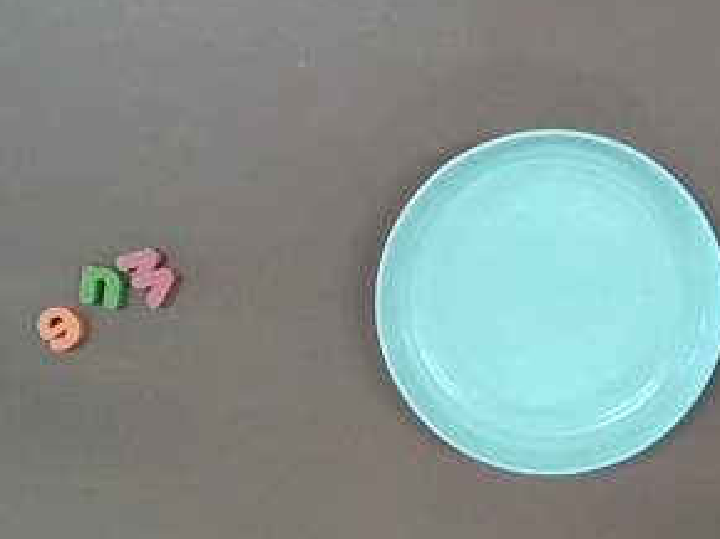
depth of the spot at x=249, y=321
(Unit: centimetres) I'd estimate 59.3 centimetres.
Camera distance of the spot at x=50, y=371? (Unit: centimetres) It's about 62.2 centimetres away.
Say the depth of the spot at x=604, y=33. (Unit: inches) I'd estimate 20.7 inches.
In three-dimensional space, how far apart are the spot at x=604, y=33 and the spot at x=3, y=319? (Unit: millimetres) Best guess: 395 millimetres.
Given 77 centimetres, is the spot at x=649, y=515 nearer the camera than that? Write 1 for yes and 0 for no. 1
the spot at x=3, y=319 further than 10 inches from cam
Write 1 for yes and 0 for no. 1
